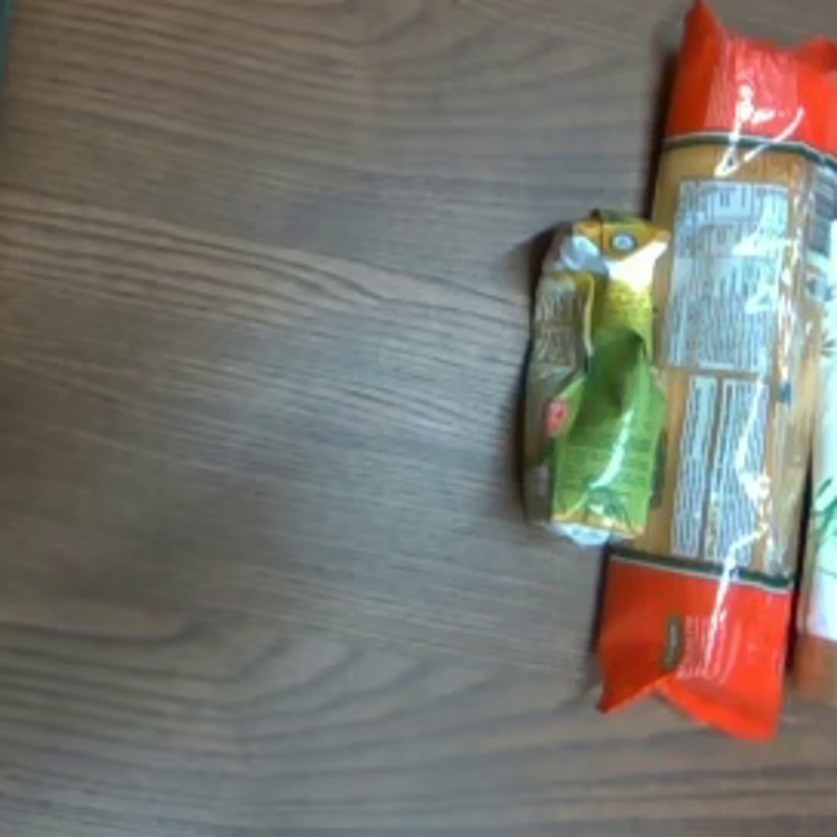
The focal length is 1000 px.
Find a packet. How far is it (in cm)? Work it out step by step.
Location: (589, 380)
Endpoints: (587, 543), (605, 214)
Span in pixels = √((605 - 587)² + (543 - 214)²) = 329 px
Actual span ≈ 12.8 cm
Depth = focal length · actual span / span in pixels = 1000 · 12.8 / 329 = 38.9 cm
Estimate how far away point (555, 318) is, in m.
0.42
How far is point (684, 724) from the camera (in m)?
0.44
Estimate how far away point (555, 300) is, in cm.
41.6
